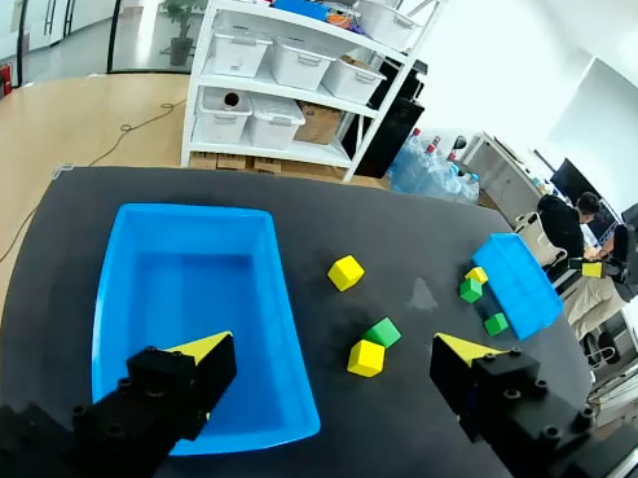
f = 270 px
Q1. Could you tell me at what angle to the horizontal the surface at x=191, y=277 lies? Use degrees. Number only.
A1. 1

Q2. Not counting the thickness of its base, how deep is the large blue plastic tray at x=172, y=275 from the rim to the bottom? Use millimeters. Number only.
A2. 68

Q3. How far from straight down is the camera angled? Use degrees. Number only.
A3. 47

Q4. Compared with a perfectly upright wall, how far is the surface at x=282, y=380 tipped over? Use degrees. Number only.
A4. 5

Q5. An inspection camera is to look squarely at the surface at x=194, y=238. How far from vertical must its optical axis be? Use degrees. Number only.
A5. 87

